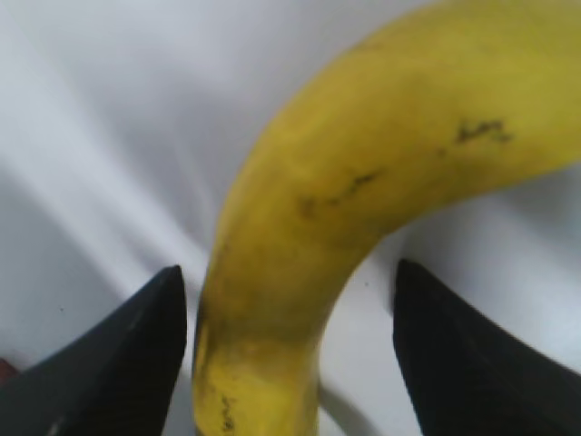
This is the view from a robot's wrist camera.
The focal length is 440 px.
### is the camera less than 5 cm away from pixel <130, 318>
no

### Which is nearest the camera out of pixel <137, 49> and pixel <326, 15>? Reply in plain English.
Looking at pixel <137, 49> and pixel <326, 15>, what sits nearer the lens is pixel <326, 15>.

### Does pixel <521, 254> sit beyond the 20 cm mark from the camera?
no

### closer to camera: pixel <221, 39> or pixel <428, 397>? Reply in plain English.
Comparing how far pixel <221, 39> and pixel <428, 397> are from the camera, the nearer is pixel <428, 397>.

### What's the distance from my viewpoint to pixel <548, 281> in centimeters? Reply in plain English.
The photo places pixel <548, 281> at a depth of 11.5 cm.

